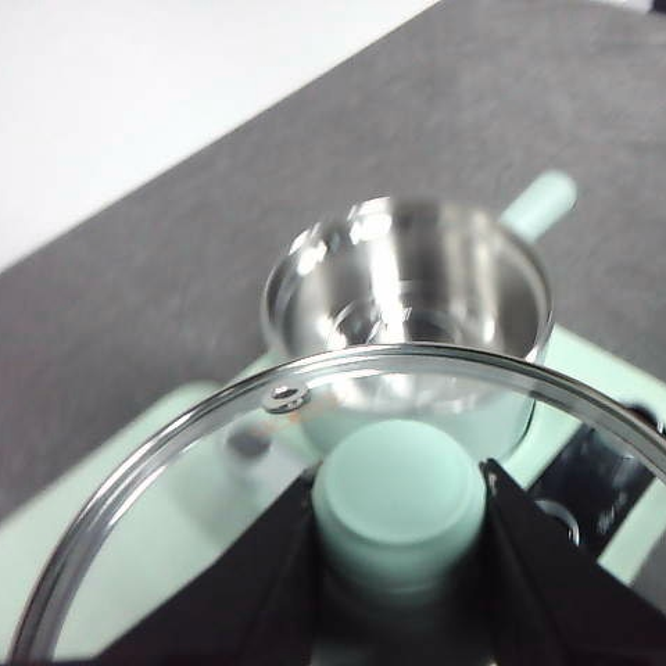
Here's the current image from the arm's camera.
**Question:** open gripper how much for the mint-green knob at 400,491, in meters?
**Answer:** 0.028 m

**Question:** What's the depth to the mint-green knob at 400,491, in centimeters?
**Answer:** 10.4 cm

